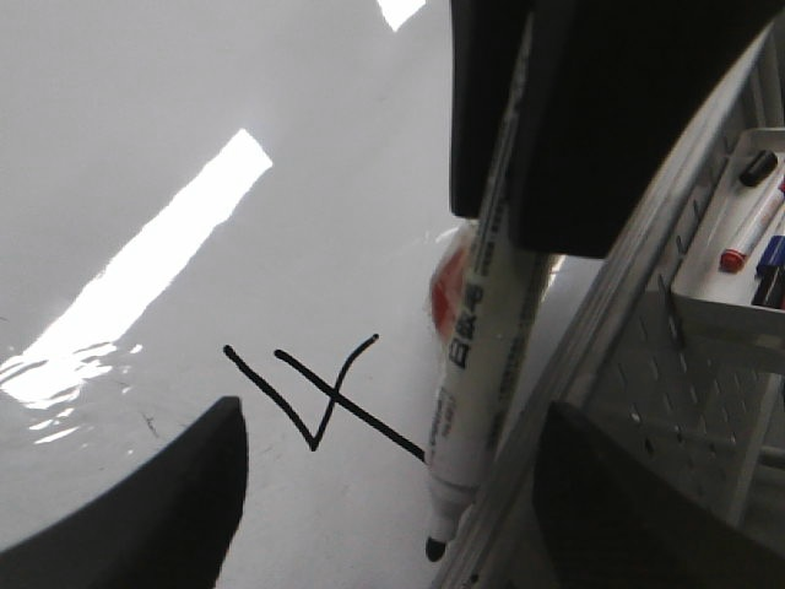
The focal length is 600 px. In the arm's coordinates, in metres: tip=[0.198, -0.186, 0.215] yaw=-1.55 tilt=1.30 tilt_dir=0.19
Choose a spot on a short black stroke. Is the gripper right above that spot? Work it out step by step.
Short black stroke: pixel (334, 392)
Spot straight below the gripper: (454, 514)
Gap right in the picture ≈ -0.054 m
Gap up in the picture ≈ 0.076 m
Picture right, in the arm's axes = (cos(yaw), sin(yaw)) = (cos(-1.55), sin(-1.55)) = (0.021, -1.000)
Picture up, in the arm's axes = (-sin(yaw), cos(yaw)) = (1.000, 0.021)
Move = gap right × picture right + gap up × picture up = -0.054 × (0.021, -1.000) + 0.076 × (1.000, 0.021) = (0.075, 0.056) m
Target = tip + move = (0.198, -0.186) + (0.075, 0.056) = (0.273, -0.130) m
Distance to move = √(0.075² + 0.056²) = 0.094 m
Lined up (within 0.02 m)? 0.094 ≥ 0.02, so no
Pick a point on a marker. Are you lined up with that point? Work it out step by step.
Marker: pixel (505, 279)
Spot straight below the gripper: (454, 514)
Gap right in the picture ≈ 0.030 m
Gap up in the picture ≈ 0.020 m
Picture right, in the arm's axes = (cos(yaw), sin(yaw)) = (cos(-1.55), sin(-1.55)) = (0.021, -1.000)
Picture up, in the arm's axes = (-sin(yaw), cos(yaw)) = (1.000, 0.021)
Move = gap right × picture right + gap up × picture up = 0.030 × (0.021, -1.000) + 0.020 × (1.000, 0.021) = (0.021, -0.030) m
Target = tip + move = (0.198, -0.186) + (0.021, -0.030) = (0.219, -0.216) m
Distance to move = √(0.021² + (-0.030)²) = 0.037 m
Lined up (within 0.02 m)? 0.037 ≥ 0.02, so no
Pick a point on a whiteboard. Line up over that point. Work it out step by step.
Whiteboard: pixel (225, 171)
Spot straight below the gripper: (454, 514)
Gap right in the picture ≈ -0.076 m
Gap up in the picture ≈ 0.156 m
Picture right, in the arm's axes = (cos(yaw), sin(yaw)) = (cos(-1.55), sin(-1.55)) = (0.021, -1.000)
Picture up, in the arm's axes = (-sin(yaw), cos(yaw)) = (1.000, 0.021)
Move = gap right × picture right + gap up × picture up = -0.076 × (0.021, -1.000) + 0.156 × (1.000, 0.021) = (0.154, 0.079) m
Target = tip + move = (0.198, -0.186) + (0.154, 0.079) = (0.352, -0.107) m
Distance to move = √(0.154² + 0.079²) = 0.173 m
Lined up before moving (within 0.02 m)? 0.173 ≥ 0.02, so no
